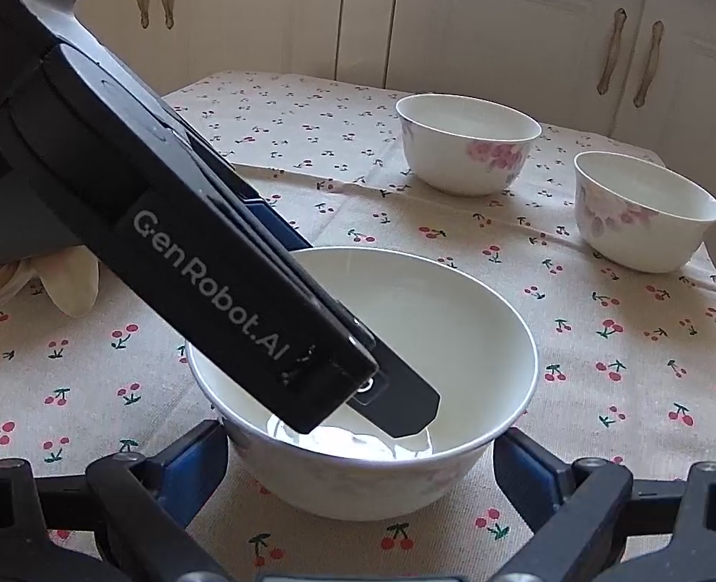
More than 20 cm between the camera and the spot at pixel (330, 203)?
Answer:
Yes
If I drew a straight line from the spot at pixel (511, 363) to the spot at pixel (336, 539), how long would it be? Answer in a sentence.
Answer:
I'd say 8.3 cm.
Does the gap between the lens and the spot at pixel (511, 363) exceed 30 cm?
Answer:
No
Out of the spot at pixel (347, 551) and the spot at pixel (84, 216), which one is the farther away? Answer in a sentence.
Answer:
It's the spot at pixel (347, 551).
